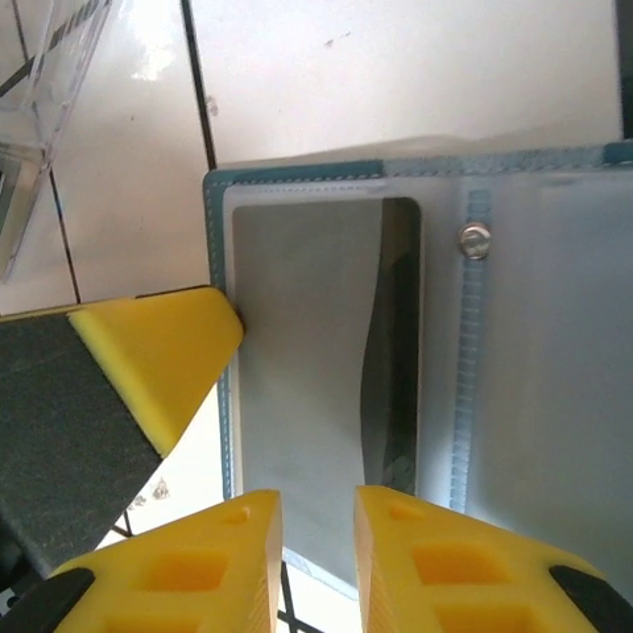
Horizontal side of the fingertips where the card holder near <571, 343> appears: right
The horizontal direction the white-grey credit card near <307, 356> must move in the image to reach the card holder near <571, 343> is right.
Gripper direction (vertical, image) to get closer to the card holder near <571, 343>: up.
